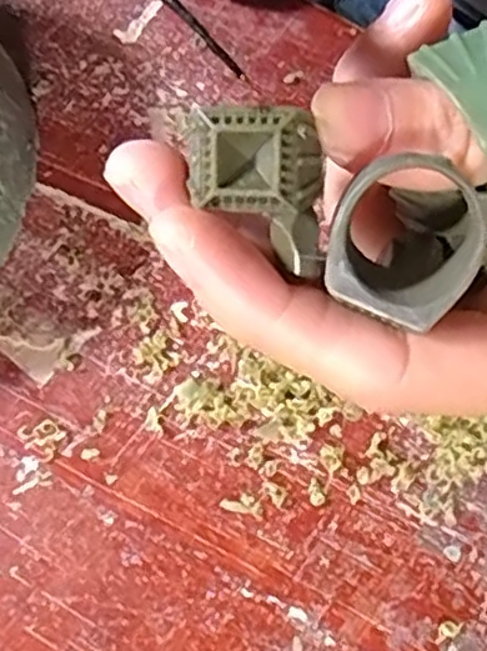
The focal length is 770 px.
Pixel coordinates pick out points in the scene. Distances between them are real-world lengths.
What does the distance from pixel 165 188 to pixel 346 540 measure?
8.6cm

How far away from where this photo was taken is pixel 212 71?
0.654 feet

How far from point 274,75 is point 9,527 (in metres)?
0.127

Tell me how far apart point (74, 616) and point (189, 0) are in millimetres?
157

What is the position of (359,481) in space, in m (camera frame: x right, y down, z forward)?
(0.025, 0.033, 0.167)

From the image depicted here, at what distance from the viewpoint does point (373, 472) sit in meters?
0.167

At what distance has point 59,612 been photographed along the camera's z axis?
0.162m

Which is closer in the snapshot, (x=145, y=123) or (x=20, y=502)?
(x=20, y=502)

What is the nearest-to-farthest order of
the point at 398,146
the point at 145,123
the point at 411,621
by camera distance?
1. the point at 398,146
2. the point at 411,621
3. the point at 145,123

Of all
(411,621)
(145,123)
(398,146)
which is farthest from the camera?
(145,123)

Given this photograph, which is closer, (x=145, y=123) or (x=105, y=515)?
(x=105, y=515)

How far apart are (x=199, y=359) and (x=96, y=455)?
3.1 cm

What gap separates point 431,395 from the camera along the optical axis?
122mm

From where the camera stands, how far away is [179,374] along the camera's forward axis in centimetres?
17.6

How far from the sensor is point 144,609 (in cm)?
16.1

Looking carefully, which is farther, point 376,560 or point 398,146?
point 376,560

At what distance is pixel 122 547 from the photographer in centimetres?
16.5

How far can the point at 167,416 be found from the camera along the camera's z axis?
17.3 centimetres

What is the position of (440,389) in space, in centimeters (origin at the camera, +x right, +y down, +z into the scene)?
(3.1, 1.0, 12.2)

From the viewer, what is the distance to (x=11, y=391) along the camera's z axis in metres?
0.175

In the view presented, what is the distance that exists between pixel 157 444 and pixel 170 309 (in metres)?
0.031

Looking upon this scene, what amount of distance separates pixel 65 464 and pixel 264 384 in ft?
0.153

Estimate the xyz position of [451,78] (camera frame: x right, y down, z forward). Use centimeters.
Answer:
(3.2, -3.9, 11.7)
